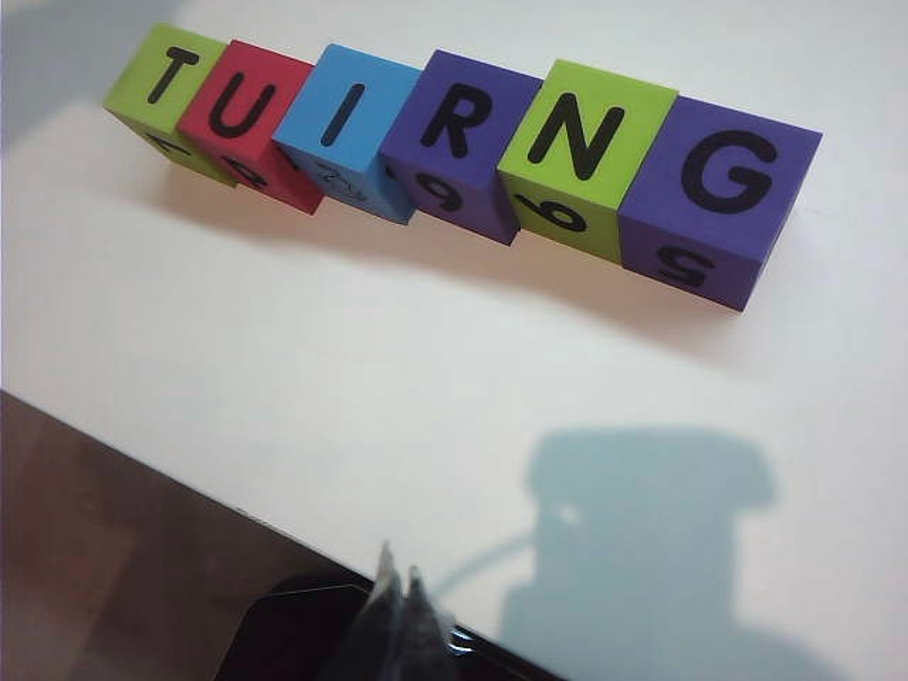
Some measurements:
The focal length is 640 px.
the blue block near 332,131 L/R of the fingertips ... left
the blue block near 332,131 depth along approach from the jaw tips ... 21.0 cm
